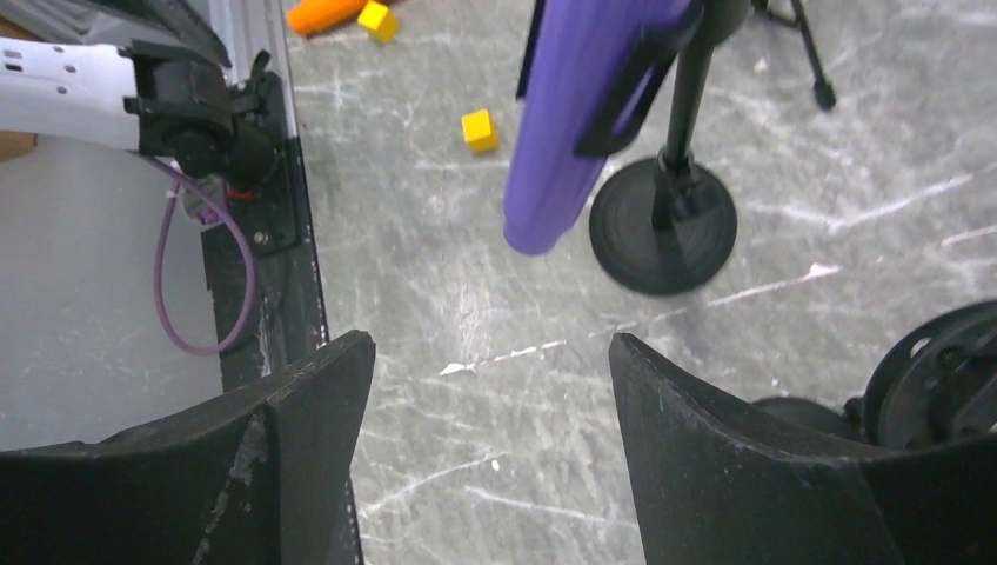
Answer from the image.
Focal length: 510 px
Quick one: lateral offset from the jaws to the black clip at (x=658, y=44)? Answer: Right 0.041 m.
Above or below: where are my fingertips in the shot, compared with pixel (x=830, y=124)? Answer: Below.
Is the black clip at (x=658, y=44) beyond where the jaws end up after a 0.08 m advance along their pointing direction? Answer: No.
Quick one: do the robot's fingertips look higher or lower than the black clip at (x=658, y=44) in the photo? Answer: Lower.
